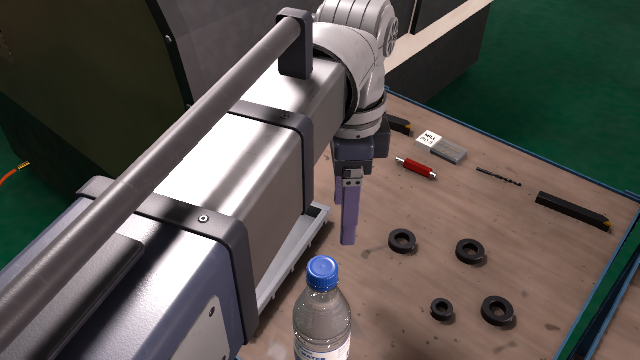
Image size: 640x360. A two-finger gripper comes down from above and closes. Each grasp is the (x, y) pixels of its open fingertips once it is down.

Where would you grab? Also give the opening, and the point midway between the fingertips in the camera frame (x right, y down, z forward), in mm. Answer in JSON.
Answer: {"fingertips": [[296, 285], [348, 286]], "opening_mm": 53, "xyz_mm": [3, 108, 533]}

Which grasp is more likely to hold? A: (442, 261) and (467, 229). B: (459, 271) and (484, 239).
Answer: B

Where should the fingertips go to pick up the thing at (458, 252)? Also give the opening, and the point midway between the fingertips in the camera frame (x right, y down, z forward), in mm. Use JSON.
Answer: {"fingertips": [[448, 247], [490, 260]], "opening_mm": 64, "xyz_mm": [227, 112, 801]}

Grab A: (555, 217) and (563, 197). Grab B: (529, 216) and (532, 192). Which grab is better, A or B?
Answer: A

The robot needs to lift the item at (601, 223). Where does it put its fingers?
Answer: [[564, 195], [581, 230]]

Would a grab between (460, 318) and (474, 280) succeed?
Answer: No

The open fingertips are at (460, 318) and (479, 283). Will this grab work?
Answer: No

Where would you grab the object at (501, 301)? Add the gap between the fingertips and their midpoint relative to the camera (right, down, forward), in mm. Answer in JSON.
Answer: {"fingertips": [[474, 303], [518, 323]], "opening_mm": 63, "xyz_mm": [242, 183, 723]}

